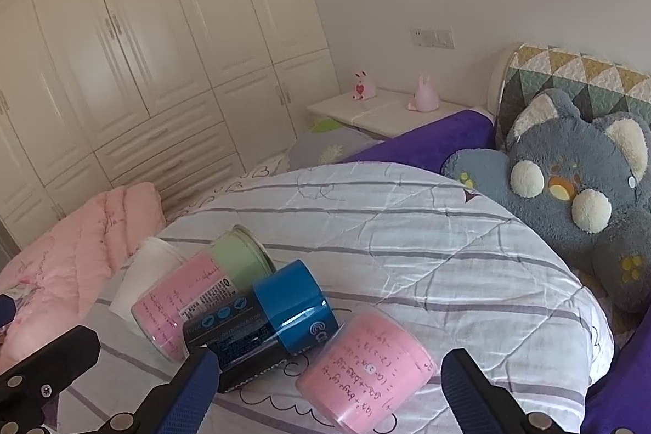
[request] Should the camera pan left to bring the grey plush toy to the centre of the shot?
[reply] No.
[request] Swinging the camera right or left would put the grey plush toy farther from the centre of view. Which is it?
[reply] Left.
